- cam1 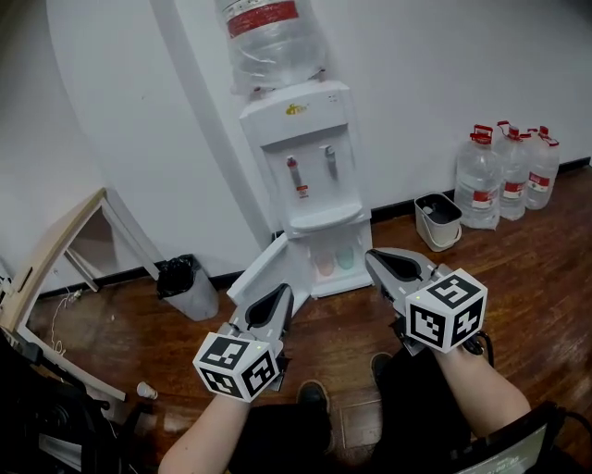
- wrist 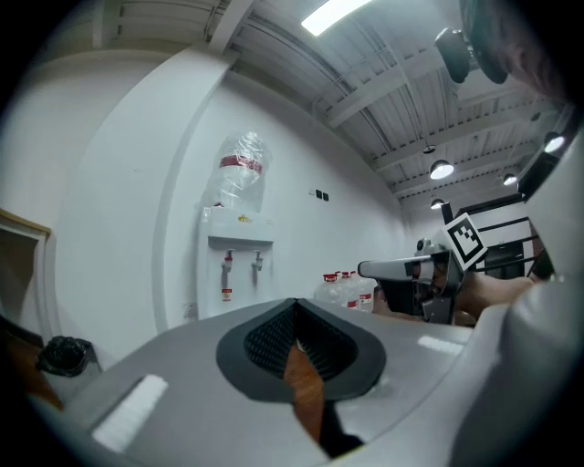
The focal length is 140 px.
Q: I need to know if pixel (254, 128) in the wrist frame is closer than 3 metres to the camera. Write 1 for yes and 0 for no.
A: 1
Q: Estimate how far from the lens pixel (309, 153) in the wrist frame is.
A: 1.54 metres
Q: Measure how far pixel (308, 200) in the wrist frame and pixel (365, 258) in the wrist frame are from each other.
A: 1.35 metres
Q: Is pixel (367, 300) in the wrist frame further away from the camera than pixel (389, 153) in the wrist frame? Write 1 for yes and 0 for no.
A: 0
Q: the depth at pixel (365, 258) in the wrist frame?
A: 1.99 metres
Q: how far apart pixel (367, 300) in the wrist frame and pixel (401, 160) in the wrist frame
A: 3.28 metres
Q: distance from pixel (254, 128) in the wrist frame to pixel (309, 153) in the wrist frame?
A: 0.73 metres
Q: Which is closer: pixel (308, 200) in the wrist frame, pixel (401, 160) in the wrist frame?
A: Pixel (308, 200) in the wrist frame
